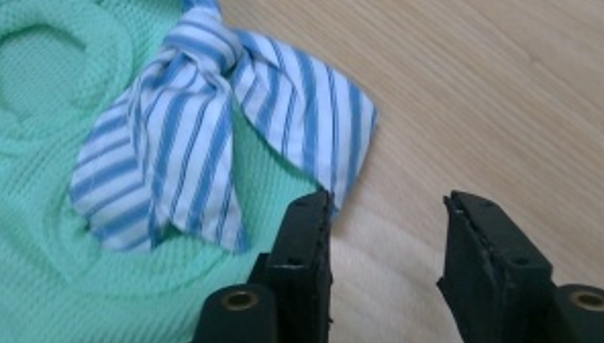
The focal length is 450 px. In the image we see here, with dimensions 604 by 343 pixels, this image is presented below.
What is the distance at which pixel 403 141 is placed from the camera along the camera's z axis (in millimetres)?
155

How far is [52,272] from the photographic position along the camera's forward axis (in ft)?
0.485

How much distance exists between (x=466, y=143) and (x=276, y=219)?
71 mm

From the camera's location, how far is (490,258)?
0.075m

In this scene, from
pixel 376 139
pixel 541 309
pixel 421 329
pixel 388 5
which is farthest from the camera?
pixel 388 5

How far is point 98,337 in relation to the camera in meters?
0.116

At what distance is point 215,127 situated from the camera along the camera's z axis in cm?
13.6

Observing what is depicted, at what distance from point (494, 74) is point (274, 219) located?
98mm

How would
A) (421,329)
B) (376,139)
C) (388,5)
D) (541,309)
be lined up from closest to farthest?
1. (541,309)
2. (421,329)
3. (376,139)
4. (388,5)

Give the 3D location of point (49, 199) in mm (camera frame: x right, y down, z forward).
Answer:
(-86, 10, 162)

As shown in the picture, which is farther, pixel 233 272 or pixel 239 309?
pixel 233 272

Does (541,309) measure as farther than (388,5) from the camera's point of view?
No

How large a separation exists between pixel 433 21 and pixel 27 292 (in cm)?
17.0

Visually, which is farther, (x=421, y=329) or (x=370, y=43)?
(x=370, y=43)

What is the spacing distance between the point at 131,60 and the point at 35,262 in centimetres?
7.5

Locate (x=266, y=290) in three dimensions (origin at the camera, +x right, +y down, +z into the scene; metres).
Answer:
(-0.006, 0.019, 0.072)

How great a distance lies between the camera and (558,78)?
15.7 cm

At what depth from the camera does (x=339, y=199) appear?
0.140 meters

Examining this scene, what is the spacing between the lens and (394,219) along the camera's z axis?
144mm

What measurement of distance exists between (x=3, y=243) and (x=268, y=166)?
3.64 inches

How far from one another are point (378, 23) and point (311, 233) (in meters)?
0.121

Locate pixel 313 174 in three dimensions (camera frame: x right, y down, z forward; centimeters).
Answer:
(0.4, 0.1, 14.1)

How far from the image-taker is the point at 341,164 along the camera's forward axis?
0.142 meters
